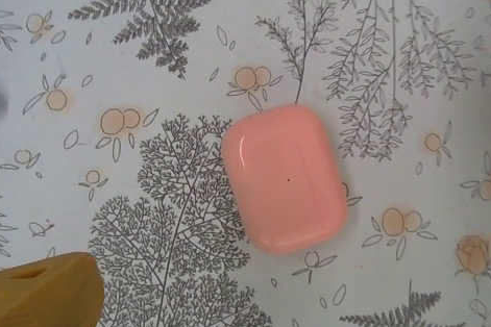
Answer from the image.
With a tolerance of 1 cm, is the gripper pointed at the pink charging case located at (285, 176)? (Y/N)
N

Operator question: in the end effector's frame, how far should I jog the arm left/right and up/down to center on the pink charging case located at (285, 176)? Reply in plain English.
Move 0.9 cm left and 2.0 cm down.

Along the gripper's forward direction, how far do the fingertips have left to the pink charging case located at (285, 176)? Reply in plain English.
7.0 cm along the approach axis.

